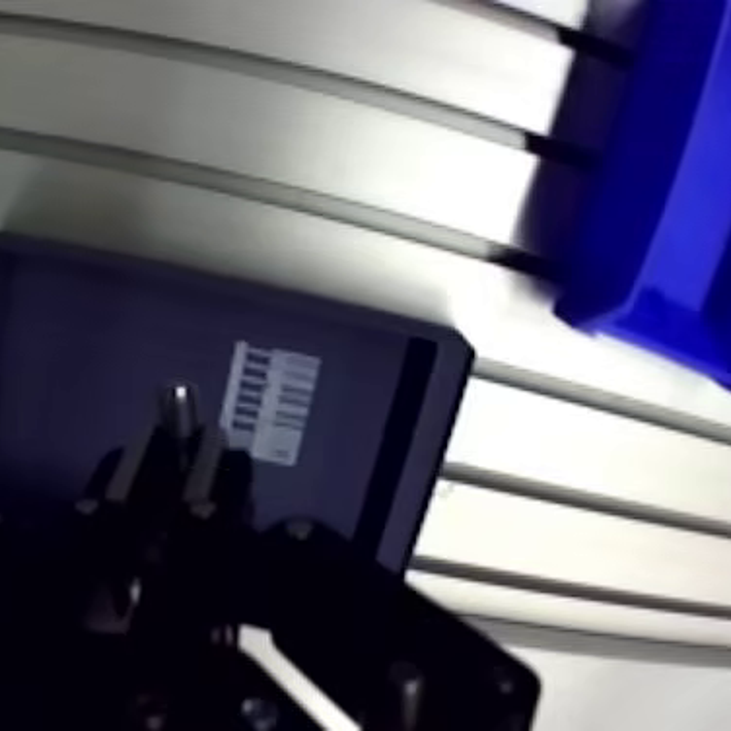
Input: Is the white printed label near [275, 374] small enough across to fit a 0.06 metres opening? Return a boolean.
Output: True
